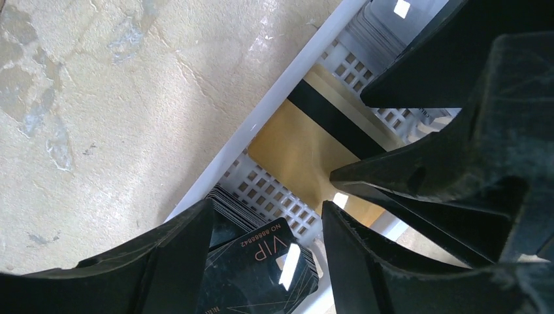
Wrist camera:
Compute the depth of the surface at (391, 25) in camera coordinates. About 14.1 cm
Give me the range from the camera to the surface at (57, 219). About 17.9 cm
Depth-wise, which is further back, the surface at (432, 35) or the surface at (140, 286)? The surface at (432, 35)
How far is the surface at (385, 207) from where the picture was taken? About 13.3 cm
How far back from the lens is the surface at (311, 222)? About 19.5 cm
Estimate how far from the lens the surface at (279, 193) is. About 18.7 cm
